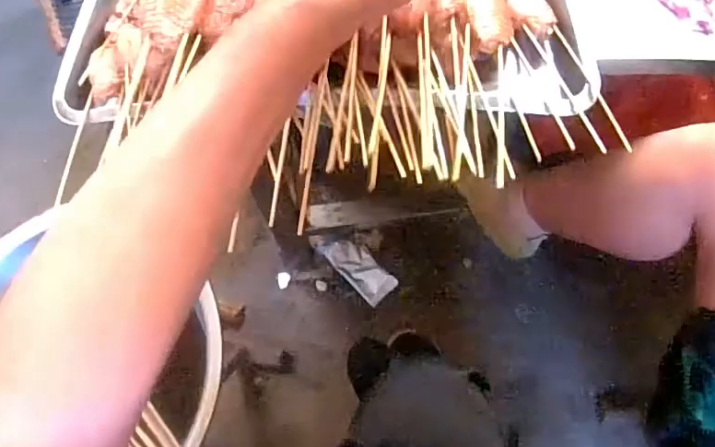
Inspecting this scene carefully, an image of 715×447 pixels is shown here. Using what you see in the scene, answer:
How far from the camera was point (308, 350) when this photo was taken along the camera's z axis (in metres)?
0.858

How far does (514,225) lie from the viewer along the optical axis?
0.753 meters

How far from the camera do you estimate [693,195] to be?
16.19 inches

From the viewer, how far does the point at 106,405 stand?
17.6cm

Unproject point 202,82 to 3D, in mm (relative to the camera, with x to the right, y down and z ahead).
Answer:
(-60, -57, 215)

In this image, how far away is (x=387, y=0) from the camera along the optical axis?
27.4 centimetres

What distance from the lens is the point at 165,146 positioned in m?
0.196

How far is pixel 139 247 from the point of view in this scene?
0.610ft

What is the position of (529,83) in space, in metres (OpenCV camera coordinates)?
(0.128, -0.106, 0.400)

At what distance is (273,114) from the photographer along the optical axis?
23.9 centimetres

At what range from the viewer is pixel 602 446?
2.487 ft
